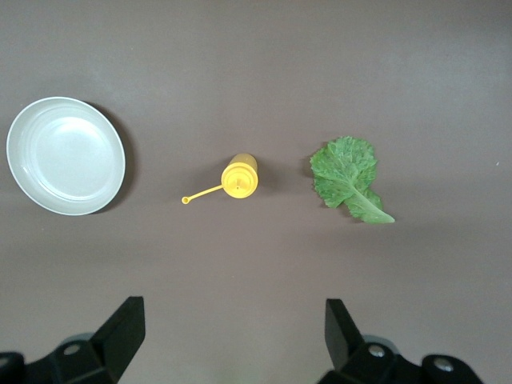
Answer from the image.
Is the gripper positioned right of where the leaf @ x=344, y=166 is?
No.
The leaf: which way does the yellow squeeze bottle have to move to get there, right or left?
Right.
